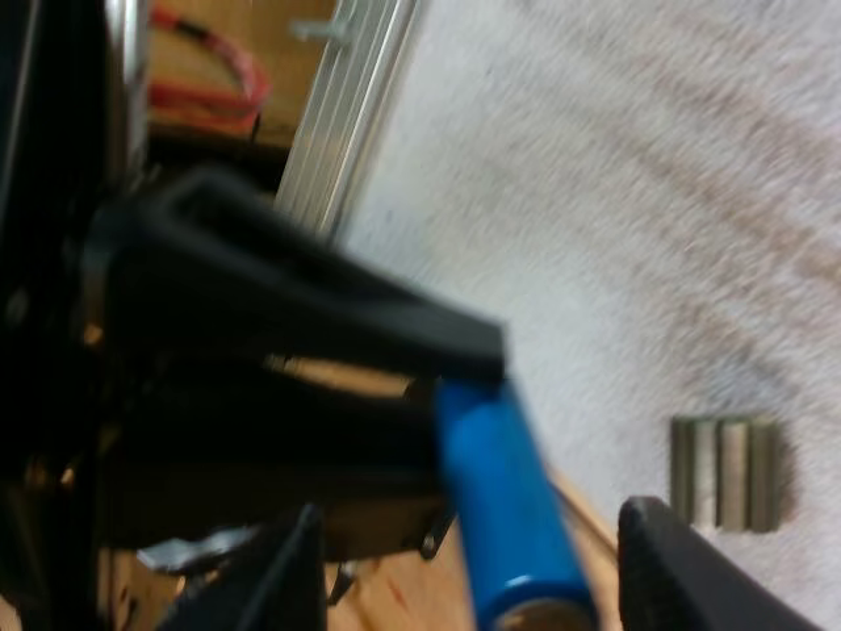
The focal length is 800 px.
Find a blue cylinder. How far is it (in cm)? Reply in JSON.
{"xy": [521, 559], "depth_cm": 11.0}
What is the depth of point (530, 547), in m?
0.112
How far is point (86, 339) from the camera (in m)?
0.144
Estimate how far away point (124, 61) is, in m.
0.142
